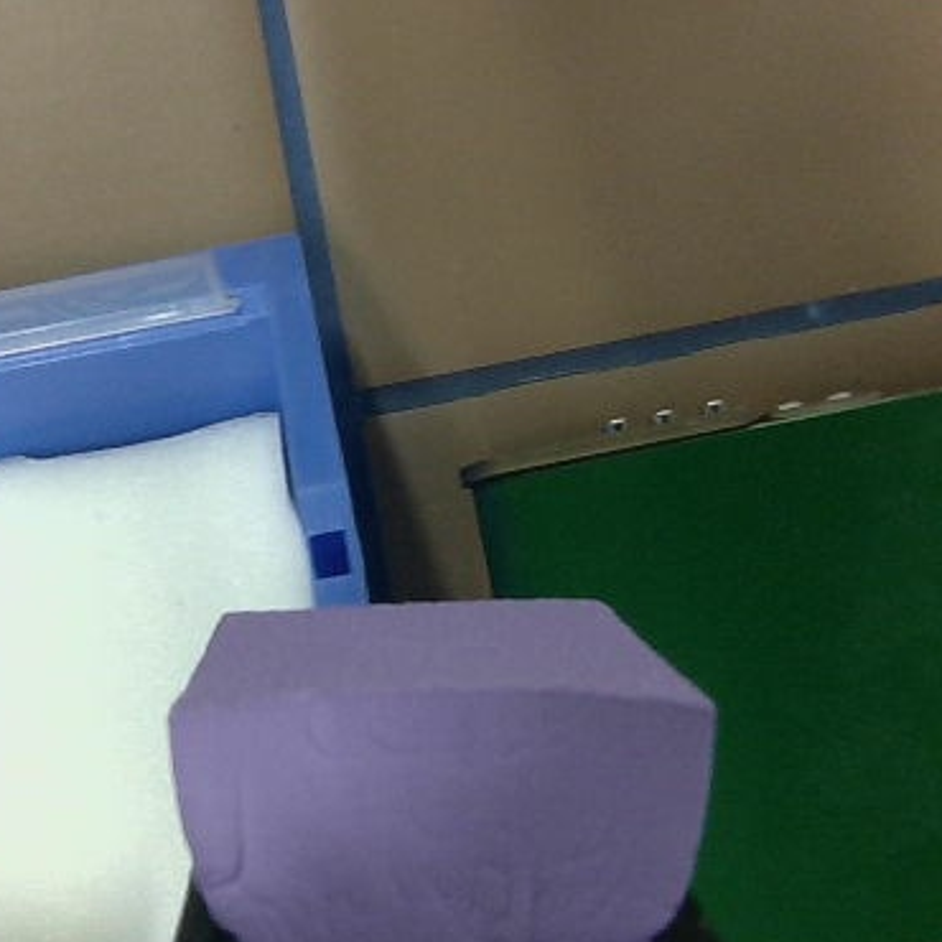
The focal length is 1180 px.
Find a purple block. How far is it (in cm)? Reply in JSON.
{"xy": [441, 803], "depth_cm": 12.4}
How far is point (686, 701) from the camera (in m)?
0.121
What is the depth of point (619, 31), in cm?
41.2
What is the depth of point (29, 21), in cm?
41.3
